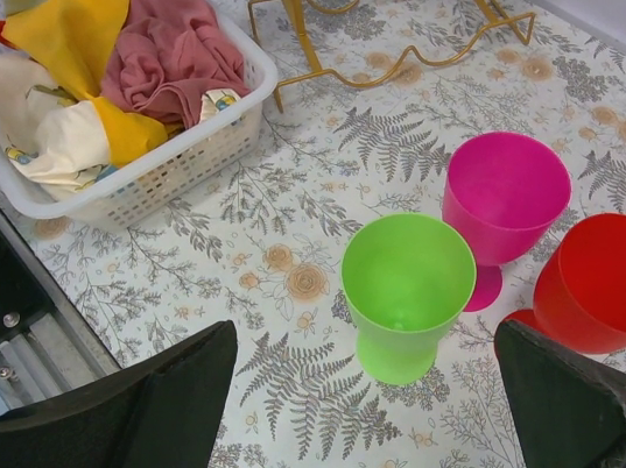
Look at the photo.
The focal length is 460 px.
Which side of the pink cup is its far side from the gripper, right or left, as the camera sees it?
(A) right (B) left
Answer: (A)
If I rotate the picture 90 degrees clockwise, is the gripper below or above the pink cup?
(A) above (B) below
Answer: (A)
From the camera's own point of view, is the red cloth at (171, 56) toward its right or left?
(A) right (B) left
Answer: (B)
